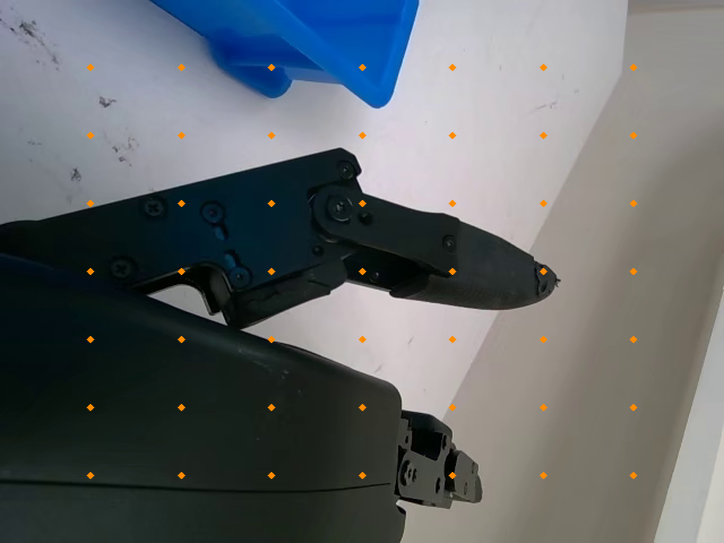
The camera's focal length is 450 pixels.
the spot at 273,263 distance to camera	7.8 cm
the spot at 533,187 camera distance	55.4 cm
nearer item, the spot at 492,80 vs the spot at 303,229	the spot at 303,229
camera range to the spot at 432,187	36.9 cm
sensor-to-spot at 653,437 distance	50.1 cm
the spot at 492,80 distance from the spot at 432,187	12.3 cm
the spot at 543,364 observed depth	56.2 cm
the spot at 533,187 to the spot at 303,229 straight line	52.8 cm
